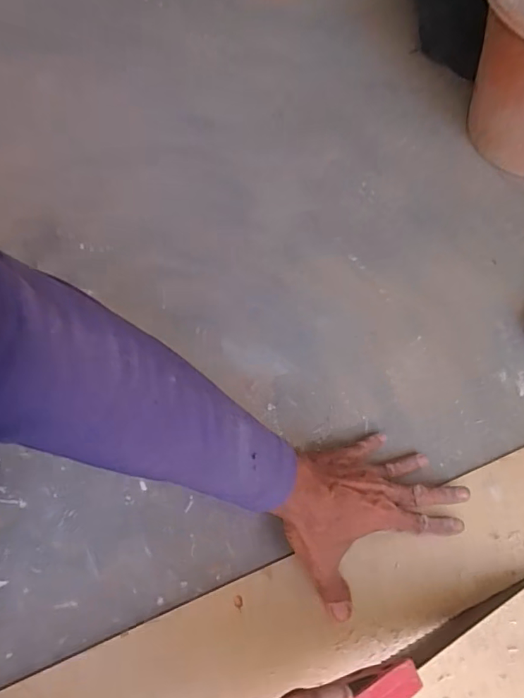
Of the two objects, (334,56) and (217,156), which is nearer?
(217,156)

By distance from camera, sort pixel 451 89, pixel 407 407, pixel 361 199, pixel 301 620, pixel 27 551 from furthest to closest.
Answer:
1. pixel 451 89
2. pixel 361 199
3. pixel 407 407
4. pixel 27 551
5. pixel 301 620

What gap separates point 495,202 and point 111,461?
62.9 centimetres

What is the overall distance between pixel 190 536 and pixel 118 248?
35.9 cm

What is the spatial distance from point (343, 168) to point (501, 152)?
22.0 centimetres

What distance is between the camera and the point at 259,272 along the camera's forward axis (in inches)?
25.48

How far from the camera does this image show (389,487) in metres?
0.445

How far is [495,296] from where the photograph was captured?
608mm

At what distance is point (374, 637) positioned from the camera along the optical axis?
0.415 m

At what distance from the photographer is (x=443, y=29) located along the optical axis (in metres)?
0.774

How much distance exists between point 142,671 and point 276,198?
56.4cm

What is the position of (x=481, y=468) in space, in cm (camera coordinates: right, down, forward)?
(22.9, 12.5, 49.8)

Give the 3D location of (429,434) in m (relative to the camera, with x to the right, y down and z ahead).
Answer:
(0.182, 0.094, 0.524)

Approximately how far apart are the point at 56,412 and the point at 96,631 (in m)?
0.289

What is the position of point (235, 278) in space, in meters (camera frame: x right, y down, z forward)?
(-0.029, -0.084, 0.644)

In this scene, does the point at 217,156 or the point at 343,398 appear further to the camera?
the point at 217,156

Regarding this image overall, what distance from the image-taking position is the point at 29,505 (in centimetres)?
50.1

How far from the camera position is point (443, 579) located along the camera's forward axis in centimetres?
44.2

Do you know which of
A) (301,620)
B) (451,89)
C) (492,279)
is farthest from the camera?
(451,89)

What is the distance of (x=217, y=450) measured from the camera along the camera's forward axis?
314 millimetres

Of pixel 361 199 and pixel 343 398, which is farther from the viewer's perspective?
pixel 361 199

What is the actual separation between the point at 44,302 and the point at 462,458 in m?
0.432

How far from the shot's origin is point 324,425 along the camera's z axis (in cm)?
53.7
